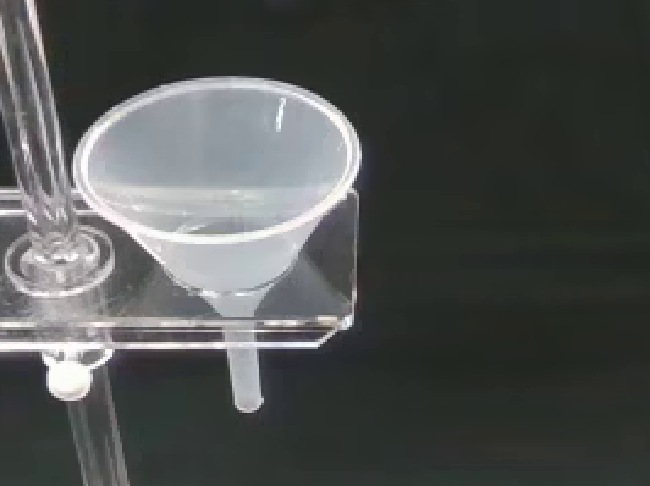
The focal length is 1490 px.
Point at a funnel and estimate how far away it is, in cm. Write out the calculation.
Location: (218, 172)
Opposite edges: (166, 272), (353, 135)
Size in the image = √((353 − 166)² + (272 − 135)²) = 232 px
Actual size ≈ 7.4 cm
Depth = focal length × actual size / size in the image = 1490 × 7.4 / 232 = 47.5 cm
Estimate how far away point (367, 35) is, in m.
0.97
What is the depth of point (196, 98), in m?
0.50
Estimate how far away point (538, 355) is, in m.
0.73
